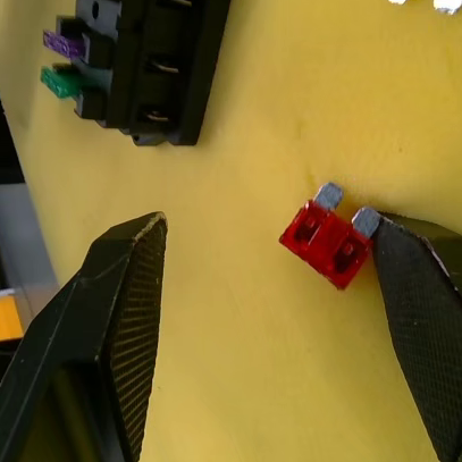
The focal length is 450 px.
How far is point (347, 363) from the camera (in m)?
0.101
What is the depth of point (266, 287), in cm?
12.2
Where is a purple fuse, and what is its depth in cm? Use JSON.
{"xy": [70, 49], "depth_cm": 12.4}
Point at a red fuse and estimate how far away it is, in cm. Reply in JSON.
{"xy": [335, 245], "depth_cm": 9.6}
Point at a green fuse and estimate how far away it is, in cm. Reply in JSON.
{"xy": [65, 83], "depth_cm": 13.2}
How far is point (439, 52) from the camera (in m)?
0.082
